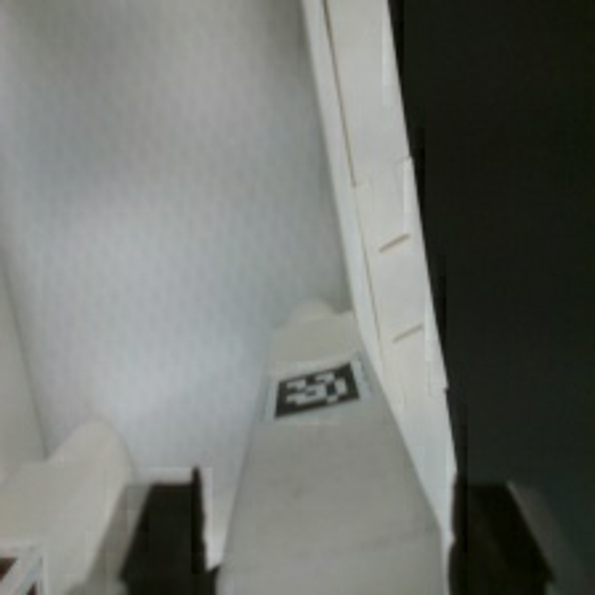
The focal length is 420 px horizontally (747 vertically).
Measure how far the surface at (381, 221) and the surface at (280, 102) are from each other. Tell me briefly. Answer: ~0.054 m
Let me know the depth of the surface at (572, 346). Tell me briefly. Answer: 0.188 m, roughly.
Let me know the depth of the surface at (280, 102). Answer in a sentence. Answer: That's 0.177 m.
